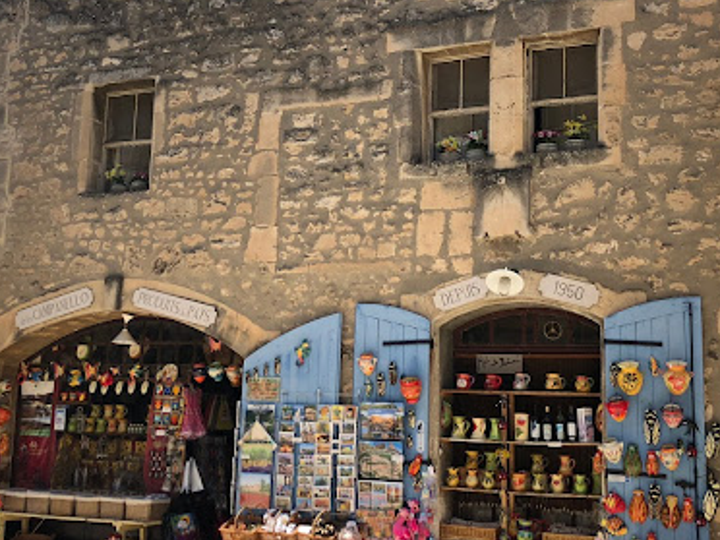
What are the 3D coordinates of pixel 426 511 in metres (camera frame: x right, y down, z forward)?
(0.45, 1.63, 6.24)

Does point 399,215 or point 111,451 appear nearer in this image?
point 399,215

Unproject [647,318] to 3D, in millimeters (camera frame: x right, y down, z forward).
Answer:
(1828, 305, 5833)

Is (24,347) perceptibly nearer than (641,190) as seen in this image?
No

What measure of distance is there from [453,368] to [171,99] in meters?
3.29

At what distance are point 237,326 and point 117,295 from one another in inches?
46.5

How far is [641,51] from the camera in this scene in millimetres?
6149

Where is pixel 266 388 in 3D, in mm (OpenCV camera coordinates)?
(-703, 881, 6892)

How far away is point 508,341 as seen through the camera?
6.64 meters

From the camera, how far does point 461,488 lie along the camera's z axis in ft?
21.0

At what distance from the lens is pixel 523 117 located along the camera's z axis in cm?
649

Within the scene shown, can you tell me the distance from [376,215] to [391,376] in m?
1.19

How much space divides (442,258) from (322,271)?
37.5 inches

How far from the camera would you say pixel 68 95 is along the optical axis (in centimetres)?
816

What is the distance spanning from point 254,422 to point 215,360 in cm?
107

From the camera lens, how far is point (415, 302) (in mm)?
6538

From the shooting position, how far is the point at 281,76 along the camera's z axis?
23.9 ft

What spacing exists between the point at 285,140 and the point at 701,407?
362cm

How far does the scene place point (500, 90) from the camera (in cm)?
655

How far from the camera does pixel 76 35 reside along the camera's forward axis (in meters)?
8.20
